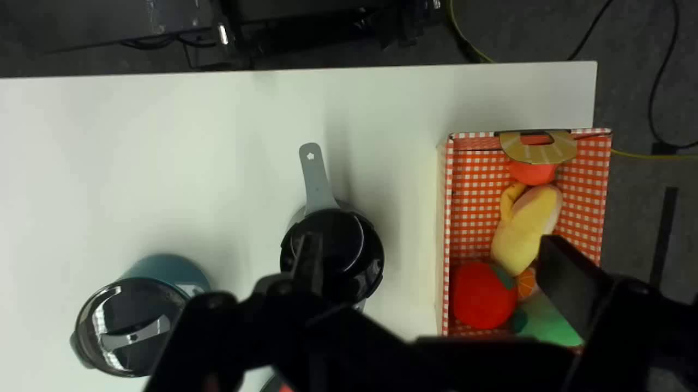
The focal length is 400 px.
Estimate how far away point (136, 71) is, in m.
1.097
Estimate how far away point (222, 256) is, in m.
0.508
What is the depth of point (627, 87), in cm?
135.9
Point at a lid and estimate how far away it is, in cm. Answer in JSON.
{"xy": [127, 317], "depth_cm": 41.7}
